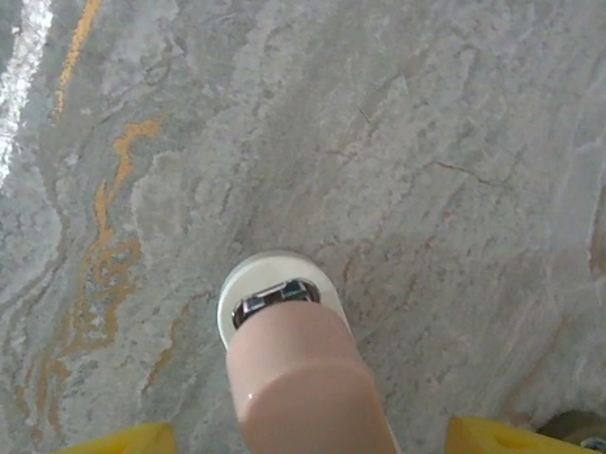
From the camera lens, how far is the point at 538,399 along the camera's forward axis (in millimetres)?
134

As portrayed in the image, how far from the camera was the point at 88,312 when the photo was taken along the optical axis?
0.373 feet

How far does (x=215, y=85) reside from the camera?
11.1cm

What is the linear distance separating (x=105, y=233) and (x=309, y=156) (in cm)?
4.8

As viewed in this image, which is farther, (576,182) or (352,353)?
(576,182)

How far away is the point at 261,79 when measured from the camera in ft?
0.37

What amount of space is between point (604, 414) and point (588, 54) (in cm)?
9.5

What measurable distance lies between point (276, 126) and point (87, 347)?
0.07 meters

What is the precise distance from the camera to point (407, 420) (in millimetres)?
129

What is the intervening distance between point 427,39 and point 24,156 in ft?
0.30

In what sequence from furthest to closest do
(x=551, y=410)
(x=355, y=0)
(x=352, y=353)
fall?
1. (x=551, y=410)
2. (x=355, y=0)
3. (x=352, y=353)

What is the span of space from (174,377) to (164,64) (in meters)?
0.07

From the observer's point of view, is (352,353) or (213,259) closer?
(352,353)

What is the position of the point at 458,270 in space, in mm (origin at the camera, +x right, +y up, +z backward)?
(38, -11, -125)

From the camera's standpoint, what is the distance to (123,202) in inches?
4.40

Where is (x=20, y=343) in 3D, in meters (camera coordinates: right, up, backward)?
(-0.063, -0.026, -0.113)

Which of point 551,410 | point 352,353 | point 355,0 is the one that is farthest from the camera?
point 551,410

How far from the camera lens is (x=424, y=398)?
12.9 centimetres

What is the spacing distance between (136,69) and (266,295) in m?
0.05

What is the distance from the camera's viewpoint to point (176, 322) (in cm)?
11.7

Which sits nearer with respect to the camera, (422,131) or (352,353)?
(352,353)

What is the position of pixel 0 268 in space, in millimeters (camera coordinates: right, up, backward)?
(-65, -9, -110)

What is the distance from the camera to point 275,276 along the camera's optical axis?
0.11 meters
